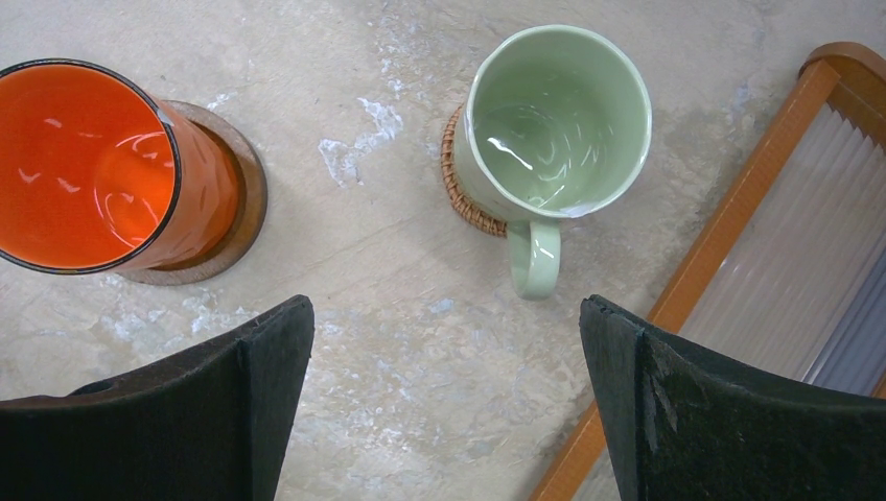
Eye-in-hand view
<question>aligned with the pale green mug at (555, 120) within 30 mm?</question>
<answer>No.</answer>
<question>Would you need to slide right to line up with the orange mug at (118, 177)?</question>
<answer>No.</answer>
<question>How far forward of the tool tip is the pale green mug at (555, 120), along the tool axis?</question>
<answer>0.16 m.</answer>
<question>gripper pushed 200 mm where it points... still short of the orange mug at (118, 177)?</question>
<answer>No.</answer>
